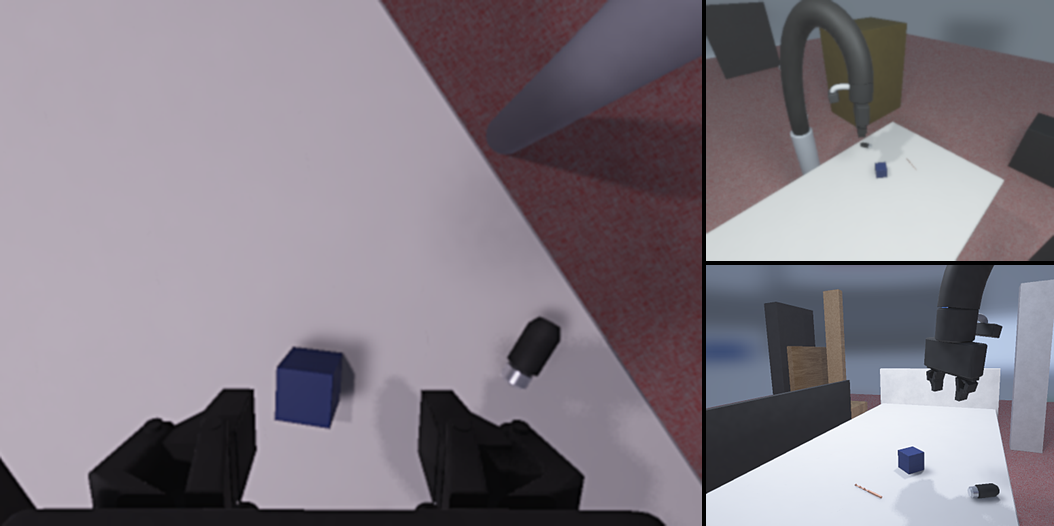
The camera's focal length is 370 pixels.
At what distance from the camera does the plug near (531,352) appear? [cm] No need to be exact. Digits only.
24
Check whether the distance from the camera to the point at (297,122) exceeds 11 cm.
yes
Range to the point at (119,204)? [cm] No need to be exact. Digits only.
29
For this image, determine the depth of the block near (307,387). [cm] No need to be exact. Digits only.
25
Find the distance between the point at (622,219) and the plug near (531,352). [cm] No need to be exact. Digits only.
77
